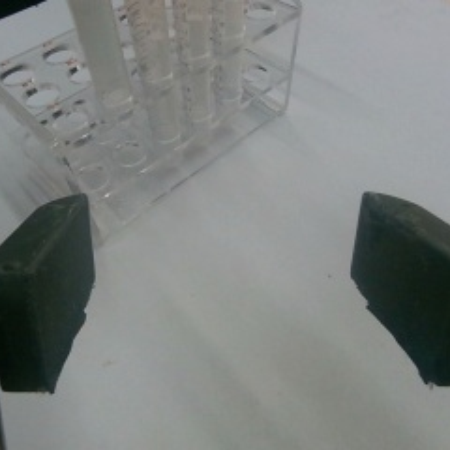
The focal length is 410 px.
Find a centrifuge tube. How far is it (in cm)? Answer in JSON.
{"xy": [102, 68], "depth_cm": 17.1}
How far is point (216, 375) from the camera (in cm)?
17.6
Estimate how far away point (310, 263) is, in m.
0.205
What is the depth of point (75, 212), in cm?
9.2
